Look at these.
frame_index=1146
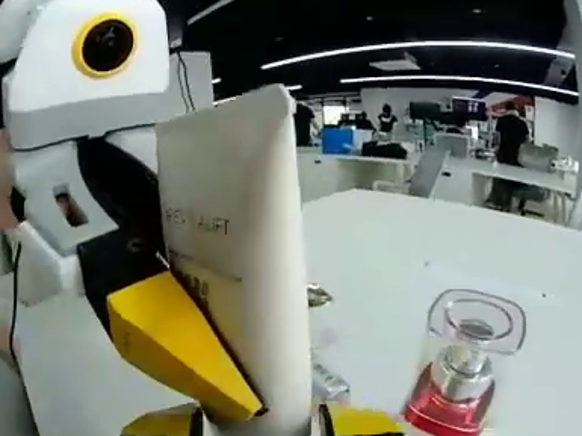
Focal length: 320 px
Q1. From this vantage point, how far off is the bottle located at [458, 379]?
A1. 96 millimeters.

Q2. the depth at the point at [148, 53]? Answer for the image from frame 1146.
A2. 113 millimeters.

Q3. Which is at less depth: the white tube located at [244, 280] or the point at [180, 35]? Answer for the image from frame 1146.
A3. The white tube located at [244, 280].

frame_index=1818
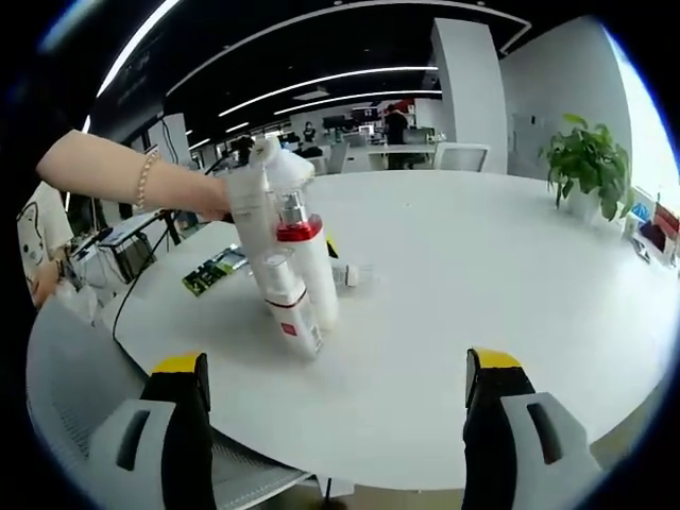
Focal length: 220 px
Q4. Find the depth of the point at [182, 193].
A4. 220 millimeters.

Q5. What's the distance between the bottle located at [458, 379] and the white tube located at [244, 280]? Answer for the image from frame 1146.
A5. 89 millimeters.

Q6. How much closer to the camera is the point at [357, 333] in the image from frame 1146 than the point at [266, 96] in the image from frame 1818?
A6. 3772 millimeters.

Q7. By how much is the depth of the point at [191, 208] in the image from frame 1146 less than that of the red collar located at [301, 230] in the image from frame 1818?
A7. 110 millimeters.

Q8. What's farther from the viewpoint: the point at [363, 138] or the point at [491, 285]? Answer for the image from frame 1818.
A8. The point at [363, 138].

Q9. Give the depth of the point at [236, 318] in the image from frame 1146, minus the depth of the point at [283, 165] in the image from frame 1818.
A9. -147 millimeters.

